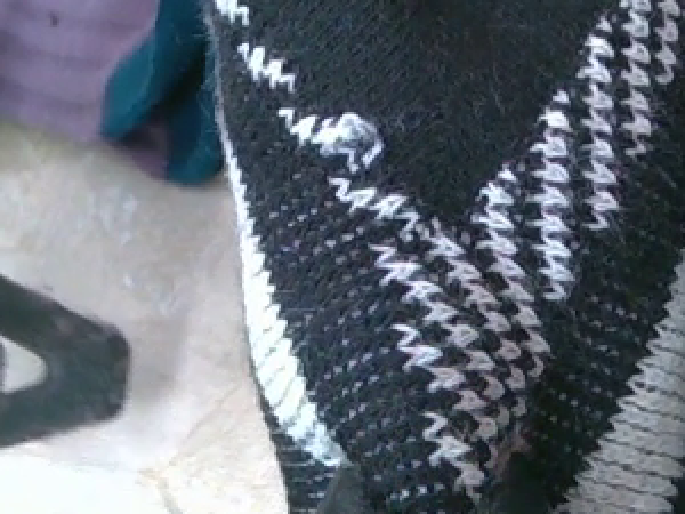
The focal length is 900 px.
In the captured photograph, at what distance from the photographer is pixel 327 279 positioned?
0.287ft

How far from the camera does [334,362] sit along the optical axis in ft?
0.28

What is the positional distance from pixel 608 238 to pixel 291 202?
32 millimetres

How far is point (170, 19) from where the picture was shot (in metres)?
0.18

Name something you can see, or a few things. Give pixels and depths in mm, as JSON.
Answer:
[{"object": "purple sock", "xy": [37, 19], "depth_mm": 275}, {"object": "black-and-white striped sock", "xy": [448, 110], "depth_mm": 86}]

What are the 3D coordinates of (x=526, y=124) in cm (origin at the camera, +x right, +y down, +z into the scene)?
(1.8, -1.3, 8.7)

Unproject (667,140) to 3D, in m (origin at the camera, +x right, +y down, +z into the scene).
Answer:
(0.034, -0.012, 0.092)

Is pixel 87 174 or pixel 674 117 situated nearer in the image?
pixel 674 117

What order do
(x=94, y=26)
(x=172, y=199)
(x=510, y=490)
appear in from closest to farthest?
(x=510, y=490)
(x=172, y=199)
(x=94, y=26)

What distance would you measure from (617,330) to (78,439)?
152 millimetres

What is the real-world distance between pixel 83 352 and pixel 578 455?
11.6 centimetres

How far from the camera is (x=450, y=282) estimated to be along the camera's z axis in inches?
3.28

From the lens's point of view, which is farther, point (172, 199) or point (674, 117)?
point (172, 199)

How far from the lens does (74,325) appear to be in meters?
0.18

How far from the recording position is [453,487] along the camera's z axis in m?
0.08

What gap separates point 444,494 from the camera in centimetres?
7.8

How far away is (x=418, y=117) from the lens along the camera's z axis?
86 mm

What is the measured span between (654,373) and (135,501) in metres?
0.13
